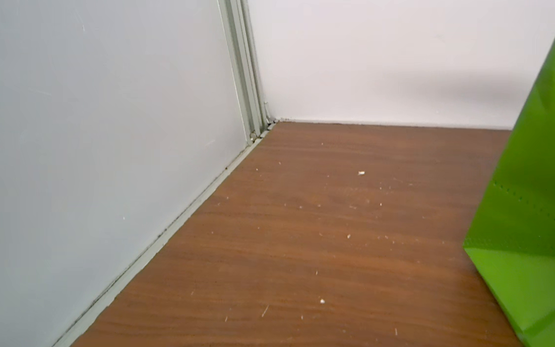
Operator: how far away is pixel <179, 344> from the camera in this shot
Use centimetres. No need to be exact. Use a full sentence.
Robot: Along the camera's viewing axis, pixel <179, 344> is 24 centimetres out.
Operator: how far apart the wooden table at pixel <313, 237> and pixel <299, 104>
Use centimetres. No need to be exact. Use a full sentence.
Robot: Between the wooden table at pixel <313, 237> and pixel <299, 104>, the distance is 32 centimetres.
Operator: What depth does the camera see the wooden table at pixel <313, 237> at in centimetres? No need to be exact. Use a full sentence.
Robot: The wooden table at pixel <313, 237> appears at a camera distance of 30 centimetres.
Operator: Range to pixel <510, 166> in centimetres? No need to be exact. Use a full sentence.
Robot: As far as I can tell, pixel <510, 166> is 18 centimetres from the camera.
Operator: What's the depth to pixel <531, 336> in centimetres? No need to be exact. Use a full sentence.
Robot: The camera sees pixel <531, 336> at a depth of 18 centimetres.
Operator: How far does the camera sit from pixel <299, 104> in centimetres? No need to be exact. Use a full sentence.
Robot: From the viewpoint of this photo, pixel <299, 104> is 57 centimetres away.
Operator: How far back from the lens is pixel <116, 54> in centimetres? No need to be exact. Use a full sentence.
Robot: From the lens, pixel <116, 54> is about 37 centimetres away.
